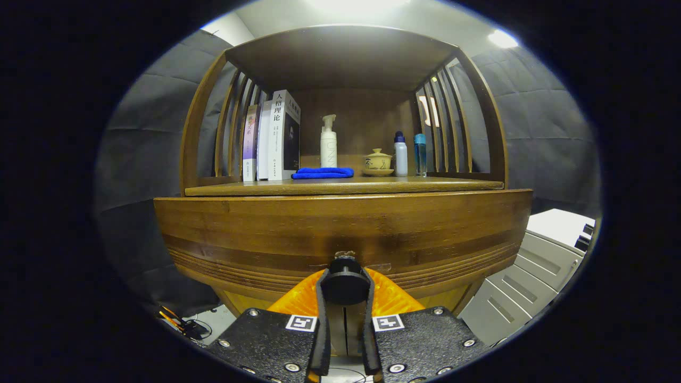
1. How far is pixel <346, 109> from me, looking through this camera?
Looks like 51cm.
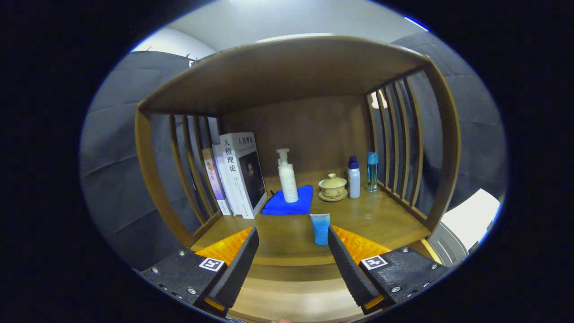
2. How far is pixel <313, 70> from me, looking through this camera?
Looks like 22cm.
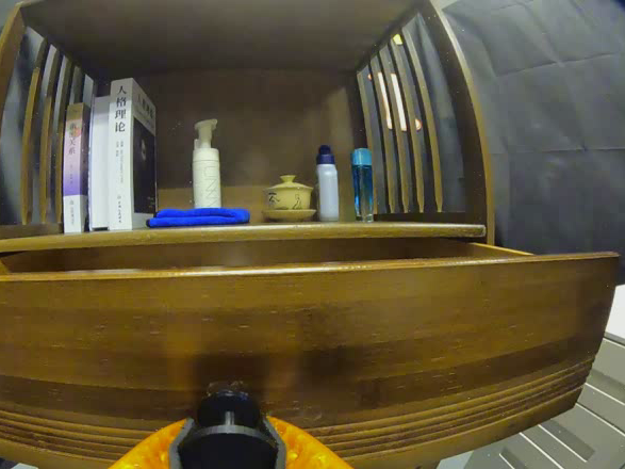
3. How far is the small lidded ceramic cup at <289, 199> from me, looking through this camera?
Looks like 53cm.
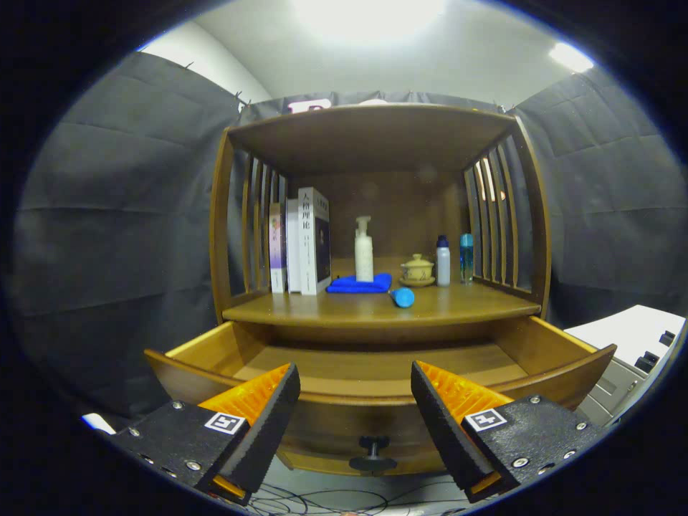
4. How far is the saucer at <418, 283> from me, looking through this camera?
Looks like 52cm.
